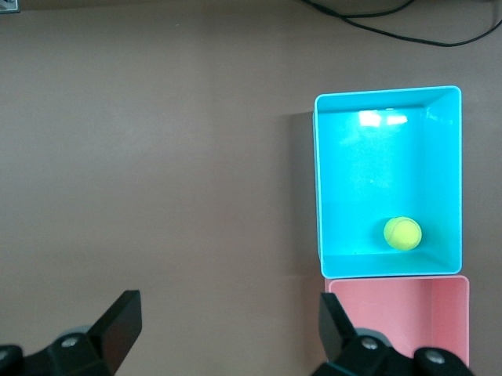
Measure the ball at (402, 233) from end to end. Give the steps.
True size ≈ 6.4 cm
Endpoints: (402, 216), (402, 250)
Size in pixels = 250 - 216 = 34 px
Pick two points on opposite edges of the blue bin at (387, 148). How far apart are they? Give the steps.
True size ≈ 32.4 cm
Endpoints: (386, 90), (393, 275)
Size in pixels = sqrt((393 - 386)^2 + (275 - 90)^2) = 185 px
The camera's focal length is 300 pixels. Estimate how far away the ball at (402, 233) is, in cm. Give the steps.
Distance = focal length * true size / size in pixels = 300 * 6.4 / 34 = 56.5 cm
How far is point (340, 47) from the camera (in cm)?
60.2
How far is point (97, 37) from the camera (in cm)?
62.9
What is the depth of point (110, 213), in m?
0.655
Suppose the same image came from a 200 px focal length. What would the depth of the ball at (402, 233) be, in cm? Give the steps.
Distance = focal length * true size / size in pixels = 200 * 6.4 / 34 = 37.6 cm
